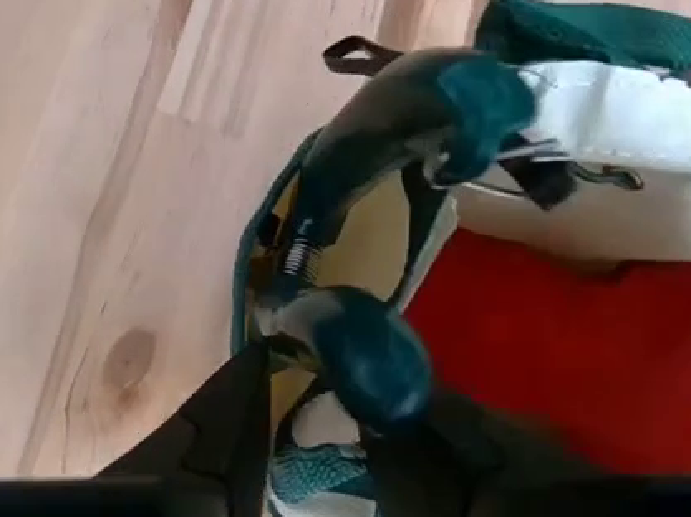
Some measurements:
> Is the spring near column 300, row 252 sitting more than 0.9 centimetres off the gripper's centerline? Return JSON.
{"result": true}
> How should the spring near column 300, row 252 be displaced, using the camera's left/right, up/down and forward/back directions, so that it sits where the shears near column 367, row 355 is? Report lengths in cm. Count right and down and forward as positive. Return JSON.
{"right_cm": 0.8, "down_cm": 1.6, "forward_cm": -3.0}
